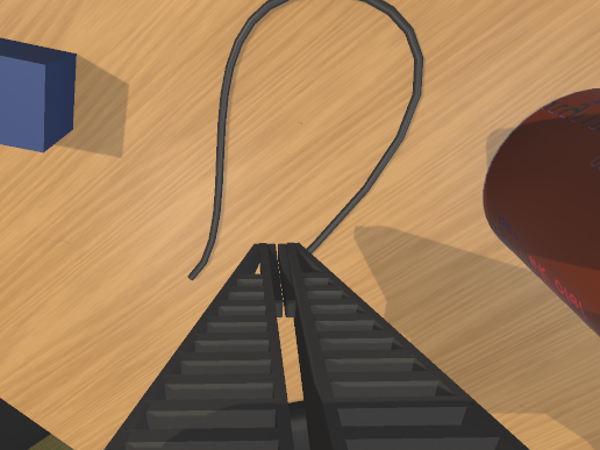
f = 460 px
Q1. In this picture, how far from the camera is the point at (113, 377) in cm?
A1. 23.7 cm

Q2. What's the z-distance of the cube near (12, 92) from the camera in cm?
A2. 13.9 cm

Q3. What is the distance between the camera and the point at (142, 259) in cm?
A3. 20.7 cm

Q4. the point at (34, 21) vs the point at (280, 233), which is further away
A4. the point at (280, 233)

Q5. How far does the camera sit from the point at (86, 363) in cm?
A5. 23.1 cm

